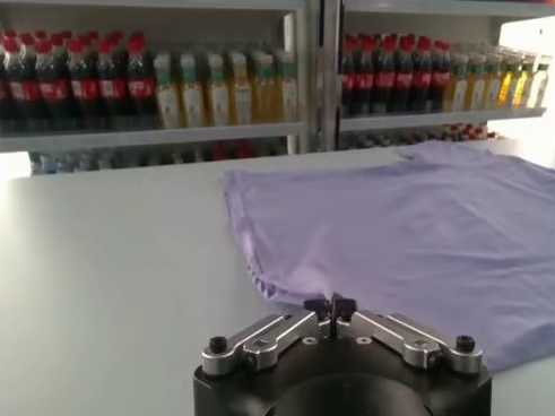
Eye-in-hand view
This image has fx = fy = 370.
The surface at (x=149, y=313) and the surface at (x=438, y=161): distance in m? Round it.
Roughly 0.55 m in a straight line.

Work out which of the surface at (x=452, y=52) and the surface at (x=149, y=313) is closer to the camera.
The surface at (x=149, y=313) sits closer.

Could you tell me how far apart the surface at (x=7, y=136) and the surface at (x=402, y=131) really are in m? Round it.
1.35 m

Given the surface at (x=222, y=245) and the surface at (x=7, y=136), return the one closer to the camera.
The surface at (x=222, y=245), it seems.

